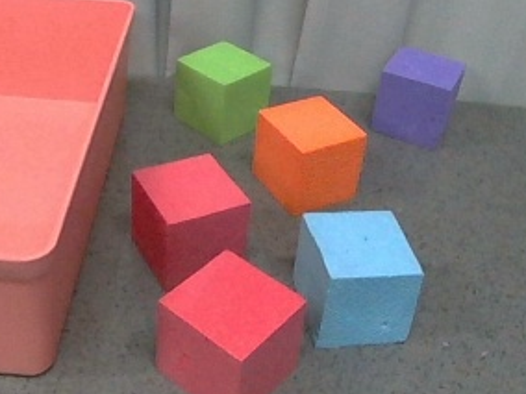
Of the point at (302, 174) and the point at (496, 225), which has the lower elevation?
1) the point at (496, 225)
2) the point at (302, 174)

1) the point at (496, 225)

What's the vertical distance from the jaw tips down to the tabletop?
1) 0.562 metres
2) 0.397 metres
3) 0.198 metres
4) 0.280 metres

4) 0.280 metres

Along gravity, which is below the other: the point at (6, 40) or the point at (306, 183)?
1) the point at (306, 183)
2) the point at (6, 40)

1) the point at (306, 183)

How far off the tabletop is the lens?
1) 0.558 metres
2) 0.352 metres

2) 0.352 metres

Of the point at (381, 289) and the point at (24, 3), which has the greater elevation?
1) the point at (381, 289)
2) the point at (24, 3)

2) the point at (24, 3)

